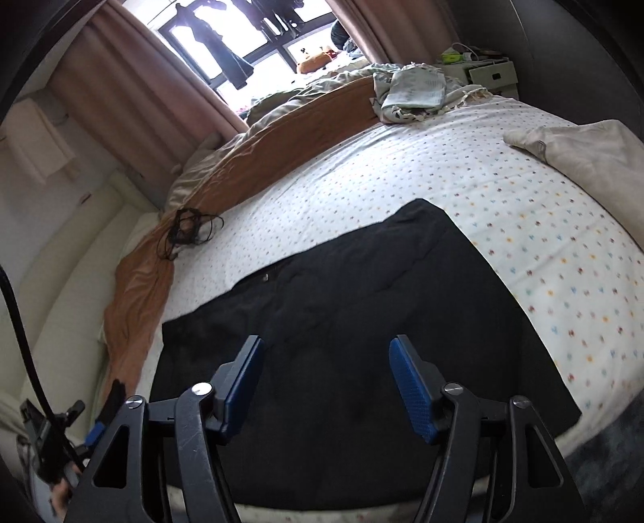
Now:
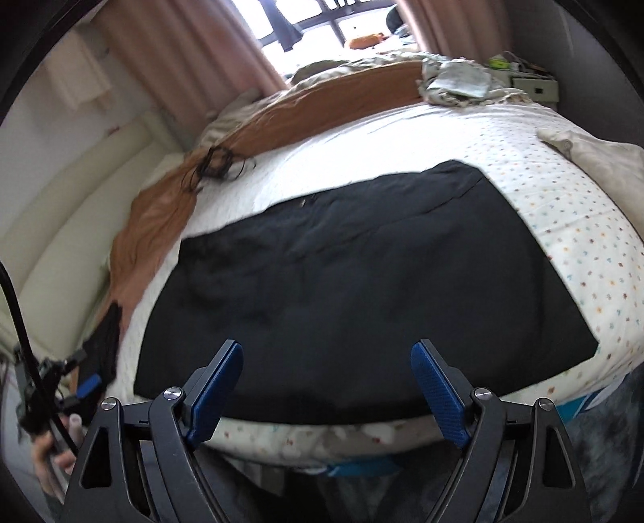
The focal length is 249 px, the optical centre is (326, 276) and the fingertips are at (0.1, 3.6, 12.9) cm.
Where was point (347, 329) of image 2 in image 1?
[320, 428]
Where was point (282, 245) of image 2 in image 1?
[251, 333]
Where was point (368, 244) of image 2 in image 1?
[331, 334]
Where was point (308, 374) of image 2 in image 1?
[287, 474]
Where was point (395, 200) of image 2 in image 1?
[354, 273]
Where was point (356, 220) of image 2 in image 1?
[316, 303]
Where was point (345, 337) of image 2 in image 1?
[318, 436]
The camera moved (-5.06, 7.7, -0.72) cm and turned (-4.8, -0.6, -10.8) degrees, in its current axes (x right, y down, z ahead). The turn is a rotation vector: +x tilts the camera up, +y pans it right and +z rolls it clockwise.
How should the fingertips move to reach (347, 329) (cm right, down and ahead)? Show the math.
In image 1: (320, 428)
Lens distortion: too large to triangulate
Estimated depth ≈ 23.3 cm
Right of the camera = (x − centre x) × depth / focal length = (347 − 326) × 23.3 / 249 = 2.0 cm
Down from the camera = (y − centre y) × depth / focal length = (329 − 276) × 23.3 / 249 = 5.0 cm
From the fingertips = (right, down, depth) − fingertips = (2.0, 5.0, 23.3) − (0.1, 3.6, 12.9) = (1.9, 1.4, 10.4) cm
Would closing now pinch that exact spot? no
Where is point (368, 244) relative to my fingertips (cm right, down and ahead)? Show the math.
In image 1: (331, 334)
Lens distortion: small
Corrected for the turn = (331, 334) rotated by (4.8, 0.6, 10.8) degrees = (325, 313)
Parallax in y = 313 − 244 = 69 px
Pixels from centre = 313 − 276 = 37 px
Depth = (focal length × move down − pixels from centre × move ahead) / parallax = (249 × 7.7 − 37 × (-0.72)) / 69 = (1917.3 − (-26.64)) / 69 = 1943.94 / 69 = 28.2 cm
Right of the camera = (x − centre x) × depth / focal length = (368 − 326) × 28.2 / 249 = 4.8 cm
Down from the camera = (y − centre y) × depth / focal length = (244 − 276) × 28.2 / 249 = -3.6 cm
From the fingertips = (right, down, depth) − fingertips = (4.8, -3.6, 28.2) − (0.1, 3.6, 12.9) = (4.7, -7.2, 15.3) cm
Would closing now pinch that exact spot? no
